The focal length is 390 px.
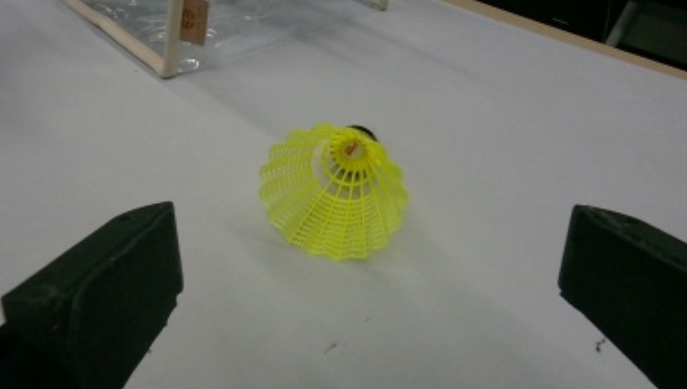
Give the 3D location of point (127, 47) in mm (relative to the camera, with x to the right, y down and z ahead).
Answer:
(-172, -117, 307)

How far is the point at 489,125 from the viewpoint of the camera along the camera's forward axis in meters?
0.27

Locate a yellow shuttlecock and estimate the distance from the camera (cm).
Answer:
[339, 191], 20.6 cm

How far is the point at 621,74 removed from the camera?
0.34 m

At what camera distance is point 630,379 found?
155 millimetres

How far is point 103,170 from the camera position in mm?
214

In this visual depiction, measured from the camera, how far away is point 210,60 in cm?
31.0

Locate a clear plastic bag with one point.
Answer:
(199, 13)

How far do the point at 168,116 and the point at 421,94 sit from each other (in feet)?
0.59

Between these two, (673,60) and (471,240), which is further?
(673,60)

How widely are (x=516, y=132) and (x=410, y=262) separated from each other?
0.14 metres

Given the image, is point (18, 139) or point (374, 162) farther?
point (18, 139)

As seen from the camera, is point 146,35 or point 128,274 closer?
point 128,274

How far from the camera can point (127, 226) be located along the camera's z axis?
0.239 feet

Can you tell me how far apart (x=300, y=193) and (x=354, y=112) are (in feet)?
0.33

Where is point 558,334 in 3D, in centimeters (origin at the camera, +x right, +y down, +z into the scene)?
(9.0, 5.9, 16.6)

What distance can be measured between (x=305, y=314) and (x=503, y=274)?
0.09 meters

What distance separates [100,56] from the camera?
0.30m

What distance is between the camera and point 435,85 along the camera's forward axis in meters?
0.30
